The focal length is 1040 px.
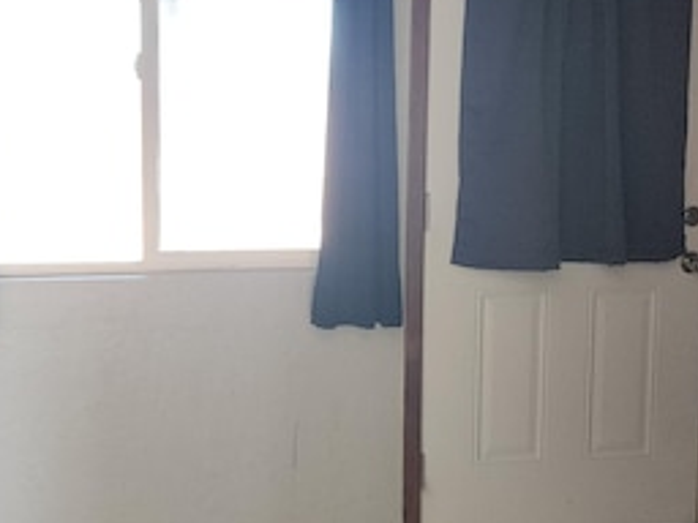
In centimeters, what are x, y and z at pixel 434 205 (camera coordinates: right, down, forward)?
(25, -16, 299)

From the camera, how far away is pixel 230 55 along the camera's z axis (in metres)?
2.80

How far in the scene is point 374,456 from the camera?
306cm

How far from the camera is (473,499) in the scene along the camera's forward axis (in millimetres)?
3152

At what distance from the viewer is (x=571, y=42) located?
2.95 meters

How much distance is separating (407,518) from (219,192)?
3.67 ft

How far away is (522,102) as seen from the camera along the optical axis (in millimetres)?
2942

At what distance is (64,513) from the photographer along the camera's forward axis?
2884 mm

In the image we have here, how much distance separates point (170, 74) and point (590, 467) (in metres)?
1.72

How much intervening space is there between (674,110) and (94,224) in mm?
1694

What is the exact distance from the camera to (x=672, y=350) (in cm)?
322

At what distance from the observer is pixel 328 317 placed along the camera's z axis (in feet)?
9.51

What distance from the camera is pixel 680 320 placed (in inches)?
126

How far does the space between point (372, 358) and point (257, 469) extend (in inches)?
18.0

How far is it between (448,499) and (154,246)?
3.80ft

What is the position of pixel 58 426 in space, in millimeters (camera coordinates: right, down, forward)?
(-796, 451, 2844)

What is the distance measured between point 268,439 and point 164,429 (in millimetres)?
296

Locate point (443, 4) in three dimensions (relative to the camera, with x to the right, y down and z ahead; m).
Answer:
(0.26, -0.72, 2.91)
